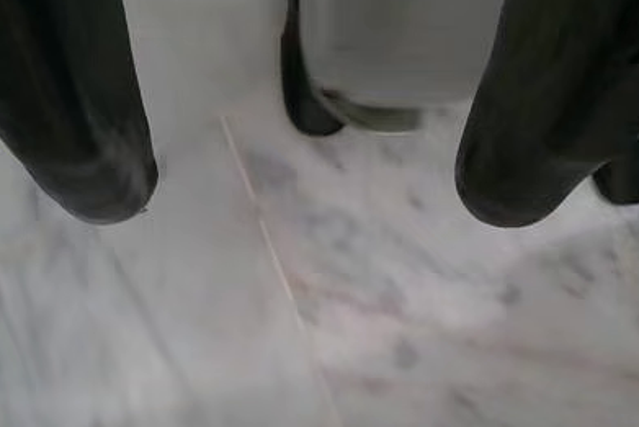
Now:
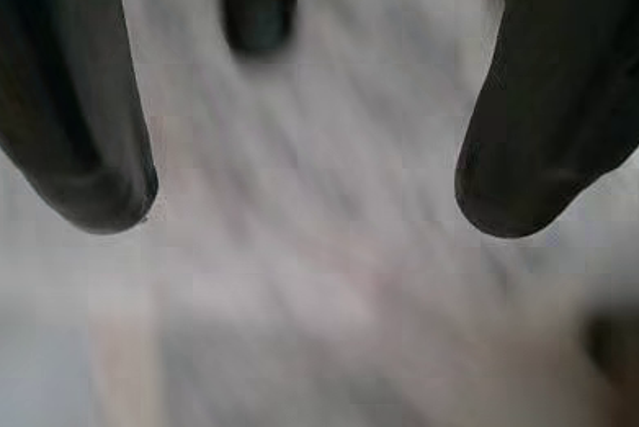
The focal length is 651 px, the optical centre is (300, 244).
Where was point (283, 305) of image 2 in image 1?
[471, 410]
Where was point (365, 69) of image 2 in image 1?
hidden
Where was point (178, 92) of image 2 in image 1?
[306, 246]
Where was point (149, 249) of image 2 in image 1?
[328, 401]
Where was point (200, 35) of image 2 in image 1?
[307, 186]
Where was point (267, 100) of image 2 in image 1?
[390, 224]
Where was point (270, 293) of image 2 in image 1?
[455, 404]
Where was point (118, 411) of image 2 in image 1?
out of view
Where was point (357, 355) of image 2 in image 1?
out of view
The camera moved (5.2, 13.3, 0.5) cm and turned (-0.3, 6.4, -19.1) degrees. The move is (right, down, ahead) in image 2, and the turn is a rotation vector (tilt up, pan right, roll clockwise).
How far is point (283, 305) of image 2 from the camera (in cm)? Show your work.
In image 1: (471, 410)
Lens distortion: small
With the camera's turn undone = (471, 410) rotated by (0.3, -6.4, 19.1) degrees = (335, 438)
Shift in y = 438 - 305 = 133 px
Pixels from centre = 438 - 244 = 194 px
Depth = (focal length × move down - pixels from centre × move ahead) / shift = (651 × 13.3 - 194 × 0.5) / 133 = (8658.3 - 97) / 133 = 8561.3 / 133 = 64.4 cm
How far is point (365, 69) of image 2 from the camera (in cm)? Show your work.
In image 1: hidden, so can't triangulate
Depth by eye ≈ 63.1 cm
